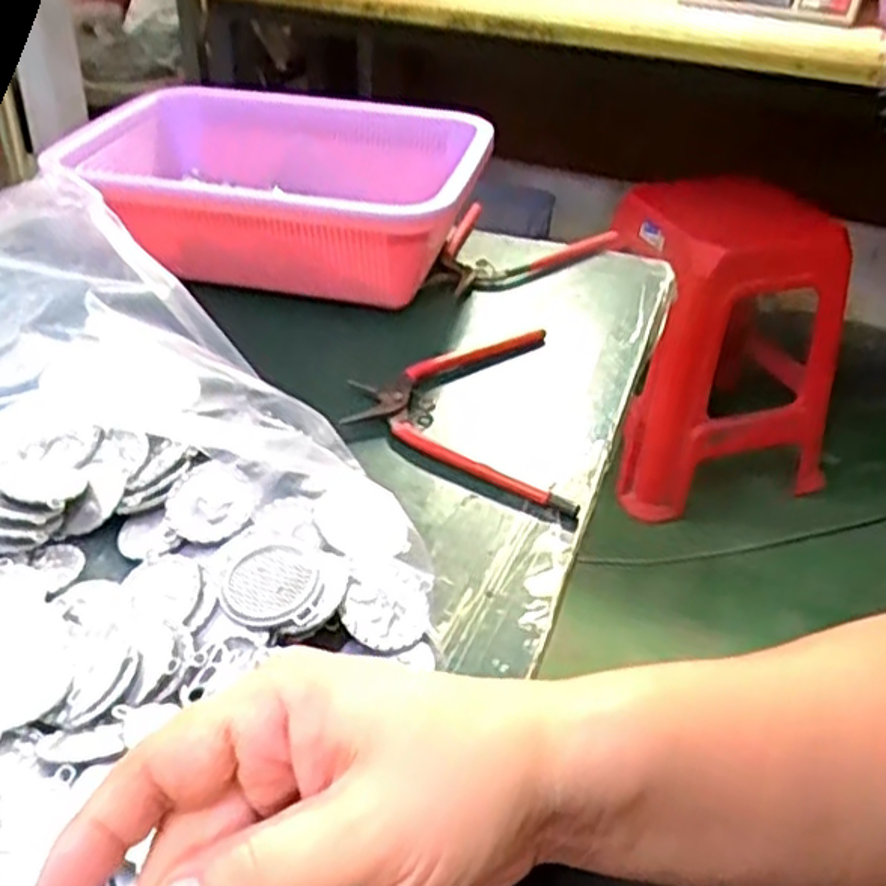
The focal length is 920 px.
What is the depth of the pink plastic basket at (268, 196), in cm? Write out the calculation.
Edges: (39, 165), (461, 210)
Physical size across the line of sight ≈ 28.9 cm
Size in the image = sqrt((461 - 39)^2 + (210 - 165)^2) = 424 px
Depth = focal length * physical size / size in the image = 920 * 28.9 / 424 = 62.7 cm
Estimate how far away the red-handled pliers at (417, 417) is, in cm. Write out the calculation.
Edges: (348, 382), (576, 517)
Physical size across the line of sight ≈ 14.3 cm
Size in the image = sqrt((576 - 348)^2 + (517 - 382)^2) = 265 px
Depth = focal length * physical size / size in the image = 920 * 14.3 / 265 = 49.6 cm
